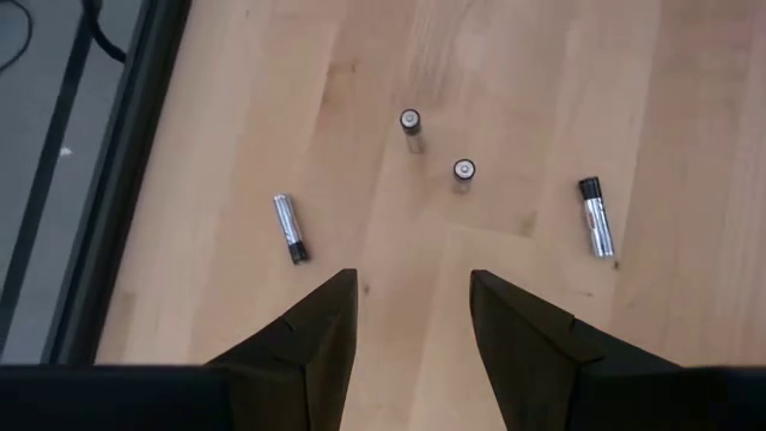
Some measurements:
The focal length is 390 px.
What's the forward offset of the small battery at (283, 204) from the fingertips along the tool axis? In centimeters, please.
12.7
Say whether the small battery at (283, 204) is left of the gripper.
yep
